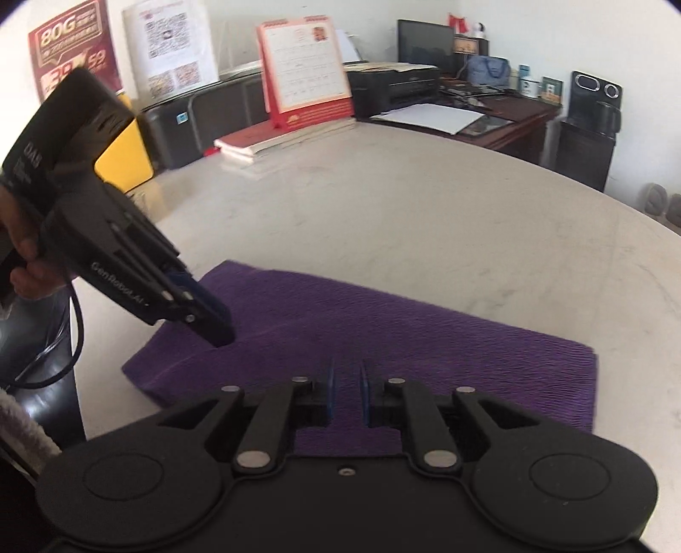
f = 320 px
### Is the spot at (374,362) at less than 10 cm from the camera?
Nope.

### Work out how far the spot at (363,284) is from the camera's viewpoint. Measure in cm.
26.5

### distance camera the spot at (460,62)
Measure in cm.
138.3

